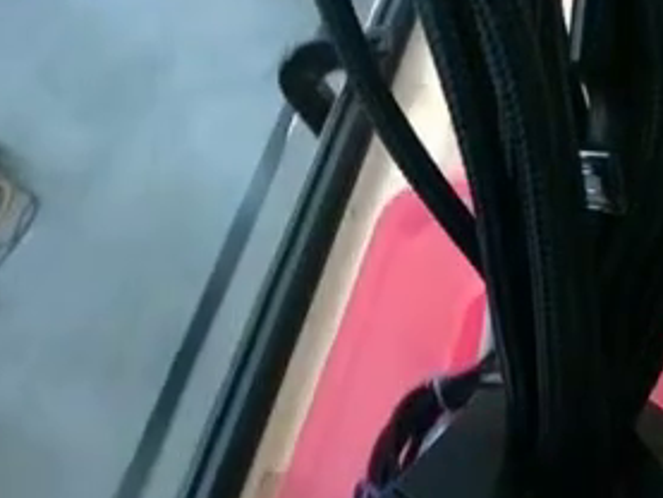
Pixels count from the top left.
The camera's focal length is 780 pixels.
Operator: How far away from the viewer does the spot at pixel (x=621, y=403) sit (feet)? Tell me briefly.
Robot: 0.3 ft, roughly.
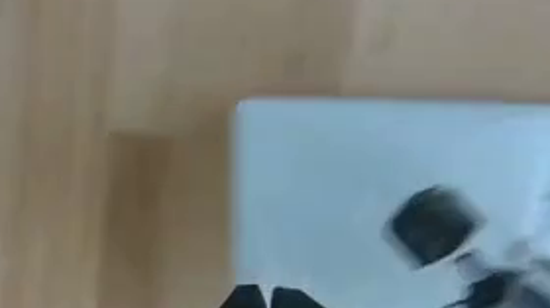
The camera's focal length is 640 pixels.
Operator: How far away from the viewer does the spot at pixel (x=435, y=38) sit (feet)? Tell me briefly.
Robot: 0.4 ft, roughly.
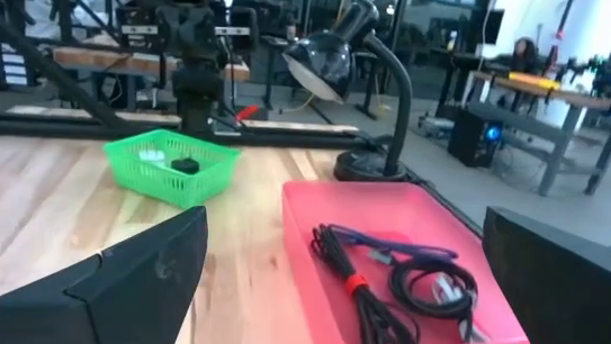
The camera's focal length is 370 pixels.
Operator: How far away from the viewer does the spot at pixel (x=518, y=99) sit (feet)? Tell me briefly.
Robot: 11.8 ft, roughly.
